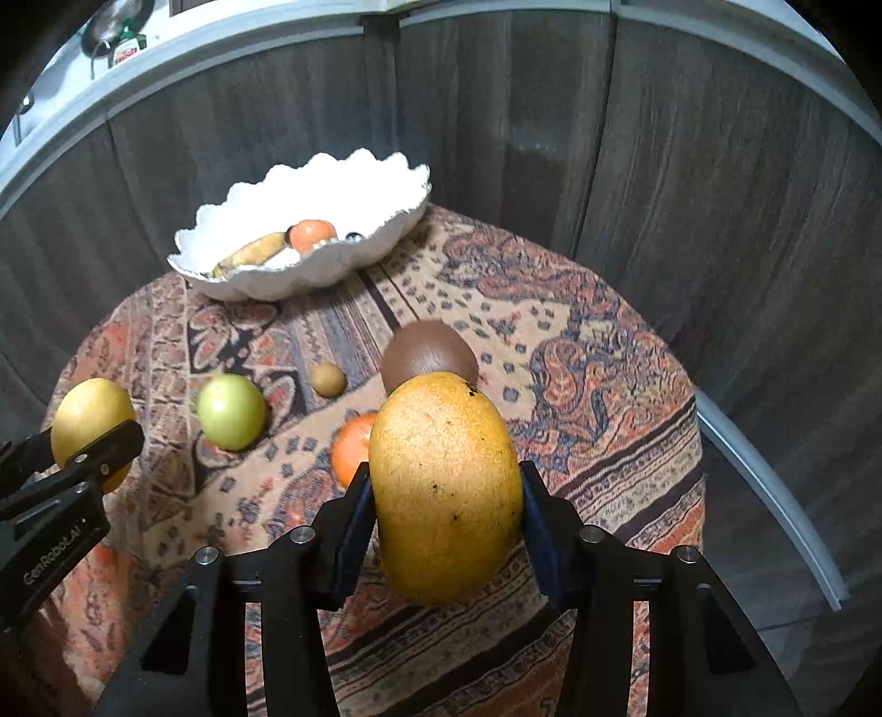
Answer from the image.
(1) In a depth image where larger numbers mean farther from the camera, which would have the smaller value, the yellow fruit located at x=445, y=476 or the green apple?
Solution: the yellow fruit
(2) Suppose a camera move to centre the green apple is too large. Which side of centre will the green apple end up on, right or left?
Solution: right
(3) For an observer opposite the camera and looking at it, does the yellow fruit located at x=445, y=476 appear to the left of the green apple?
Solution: yes
